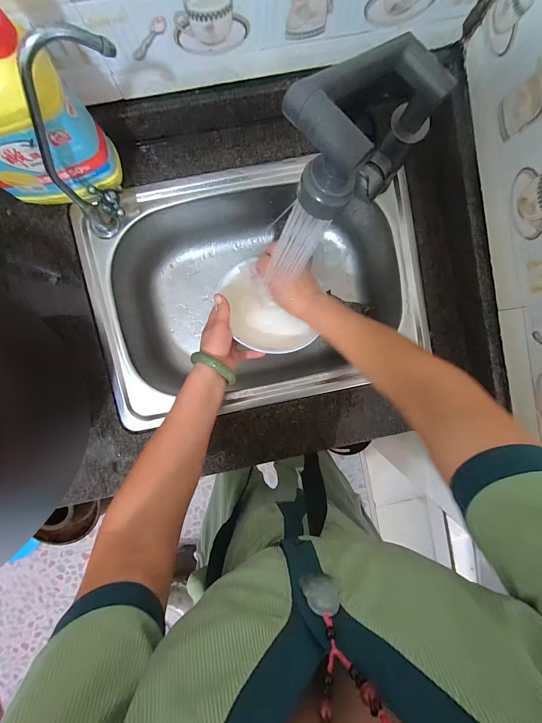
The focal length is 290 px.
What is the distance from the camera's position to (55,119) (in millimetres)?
281

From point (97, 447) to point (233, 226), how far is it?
45.0cm

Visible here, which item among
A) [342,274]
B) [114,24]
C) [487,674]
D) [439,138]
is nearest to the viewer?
[487,674]

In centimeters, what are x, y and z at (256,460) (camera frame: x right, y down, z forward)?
(-2.4, 16.2, 47.1)

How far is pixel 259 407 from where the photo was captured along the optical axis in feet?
1.520

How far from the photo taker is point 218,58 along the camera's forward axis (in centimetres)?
33.7

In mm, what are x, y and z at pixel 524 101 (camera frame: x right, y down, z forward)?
(280, -287, 318)

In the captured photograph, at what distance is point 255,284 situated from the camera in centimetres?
47.5

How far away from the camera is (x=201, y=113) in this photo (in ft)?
1.291

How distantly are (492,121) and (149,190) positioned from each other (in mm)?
467

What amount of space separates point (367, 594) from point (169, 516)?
19.9 centimetres

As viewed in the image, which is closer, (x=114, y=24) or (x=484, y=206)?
(x=114, y=24)

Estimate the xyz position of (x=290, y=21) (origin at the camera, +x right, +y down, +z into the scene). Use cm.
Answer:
(2.1, -36.8, 31.1)

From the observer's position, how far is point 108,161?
0.364 metres

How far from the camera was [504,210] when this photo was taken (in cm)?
36.9

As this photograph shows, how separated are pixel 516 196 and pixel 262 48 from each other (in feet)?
1.146

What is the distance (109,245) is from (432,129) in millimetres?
503

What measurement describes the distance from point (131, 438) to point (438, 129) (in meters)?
0.643

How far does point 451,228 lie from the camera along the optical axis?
42.7 cm

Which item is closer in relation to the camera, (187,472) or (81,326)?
(187,472)

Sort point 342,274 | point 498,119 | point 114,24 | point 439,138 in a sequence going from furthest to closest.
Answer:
point 342,274 → point 439,138 → point 498,119 → point 114,24

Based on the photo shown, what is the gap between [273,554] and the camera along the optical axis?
23.5 centimetres
